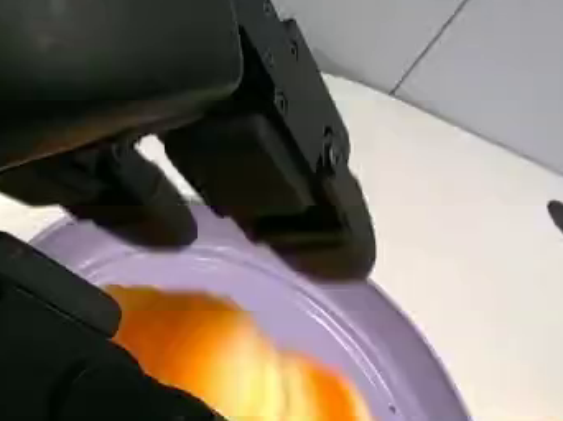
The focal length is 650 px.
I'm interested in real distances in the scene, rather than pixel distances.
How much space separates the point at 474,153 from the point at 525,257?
11.0cm

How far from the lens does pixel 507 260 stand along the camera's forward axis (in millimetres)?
427

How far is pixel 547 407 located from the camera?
336 mm

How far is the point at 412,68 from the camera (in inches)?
19.67

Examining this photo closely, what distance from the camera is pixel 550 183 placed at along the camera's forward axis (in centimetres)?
54.9

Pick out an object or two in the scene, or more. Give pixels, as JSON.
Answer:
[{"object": "bread", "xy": [260, 415]}]

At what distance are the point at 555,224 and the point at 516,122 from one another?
0.090 m

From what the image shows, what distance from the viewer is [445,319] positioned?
0.349 m

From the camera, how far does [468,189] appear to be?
469 mm

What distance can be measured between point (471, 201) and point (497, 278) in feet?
0.242

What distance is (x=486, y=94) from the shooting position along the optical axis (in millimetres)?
517

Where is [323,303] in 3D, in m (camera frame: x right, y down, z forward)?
(0.019, 0.043, 0.297)

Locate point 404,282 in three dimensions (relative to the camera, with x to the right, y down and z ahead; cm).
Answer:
(6.6, 3.9, 35.4)

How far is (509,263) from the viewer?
425 mm

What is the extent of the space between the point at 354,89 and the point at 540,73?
0.464 ft
